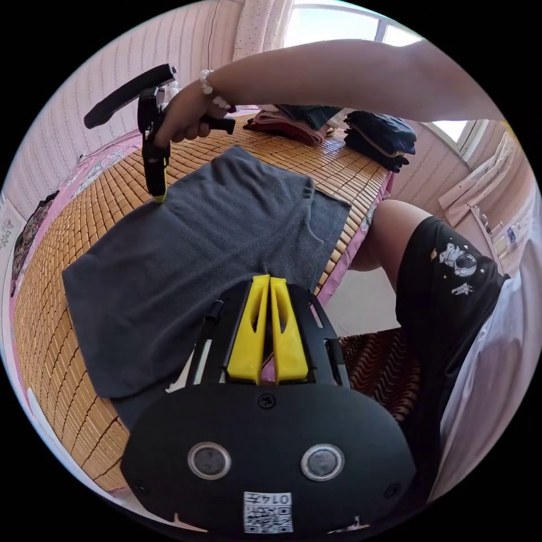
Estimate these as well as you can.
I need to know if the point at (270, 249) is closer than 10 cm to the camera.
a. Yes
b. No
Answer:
b.
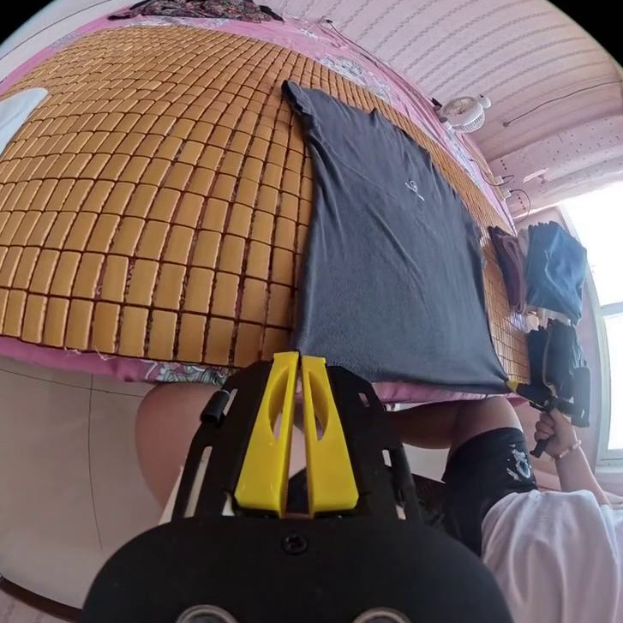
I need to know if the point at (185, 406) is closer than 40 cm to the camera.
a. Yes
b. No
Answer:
a.
